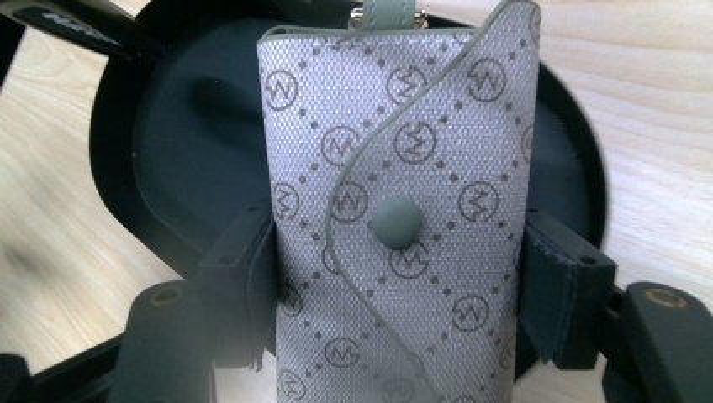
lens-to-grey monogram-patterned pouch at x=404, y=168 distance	2.9in.
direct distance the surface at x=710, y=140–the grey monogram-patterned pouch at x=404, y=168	4.6in.
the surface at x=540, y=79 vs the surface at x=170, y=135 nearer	The surface at x=540, y=79.
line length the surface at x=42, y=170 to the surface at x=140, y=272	6.7in.
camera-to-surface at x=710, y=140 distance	4.7in.
